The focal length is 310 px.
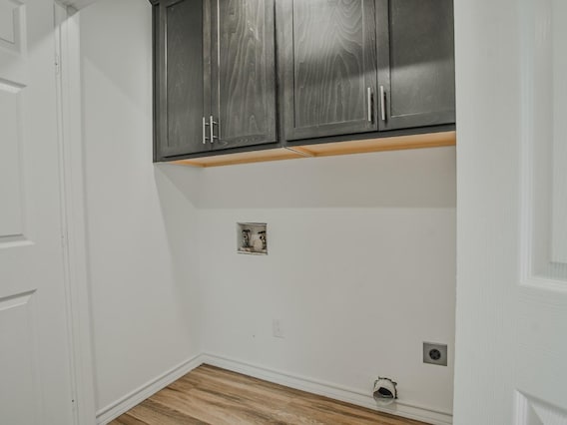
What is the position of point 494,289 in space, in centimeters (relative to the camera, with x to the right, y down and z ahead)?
(41, 15, 59)

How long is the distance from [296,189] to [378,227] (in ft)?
1.85

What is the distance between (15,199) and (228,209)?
1.18m

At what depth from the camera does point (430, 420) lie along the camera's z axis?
1.62 m

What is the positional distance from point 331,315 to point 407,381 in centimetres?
53

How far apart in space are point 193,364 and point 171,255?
84cm

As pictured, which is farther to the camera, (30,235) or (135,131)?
(135,131)

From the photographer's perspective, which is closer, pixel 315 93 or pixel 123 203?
pixel 315 93

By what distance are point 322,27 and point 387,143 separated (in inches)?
24.7

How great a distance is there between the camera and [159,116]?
6.46ft

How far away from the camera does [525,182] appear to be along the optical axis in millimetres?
546

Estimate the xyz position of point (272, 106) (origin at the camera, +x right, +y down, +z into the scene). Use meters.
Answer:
(-0.06, -0.54, 1.55)

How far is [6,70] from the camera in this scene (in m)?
1.25

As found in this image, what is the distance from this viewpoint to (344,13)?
1.38 meters

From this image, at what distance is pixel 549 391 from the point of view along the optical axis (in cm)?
51

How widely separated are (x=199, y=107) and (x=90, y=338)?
4.53 ft

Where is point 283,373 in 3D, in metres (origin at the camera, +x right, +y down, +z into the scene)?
(0.00, 1.07, 2.03)

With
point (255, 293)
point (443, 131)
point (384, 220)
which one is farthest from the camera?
point (255, 293)

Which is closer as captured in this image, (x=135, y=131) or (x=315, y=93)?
(x=315, y=93)

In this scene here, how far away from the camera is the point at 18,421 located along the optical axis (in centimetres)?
129

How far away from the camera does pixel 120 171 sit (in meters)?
1.81

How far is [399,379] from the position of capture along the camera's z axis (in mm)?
1698

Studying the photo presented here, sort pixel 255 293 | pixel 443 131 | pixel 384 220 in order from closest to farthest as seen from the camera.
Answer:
pixel 443 131
pixel 384 220
pixel 255 293
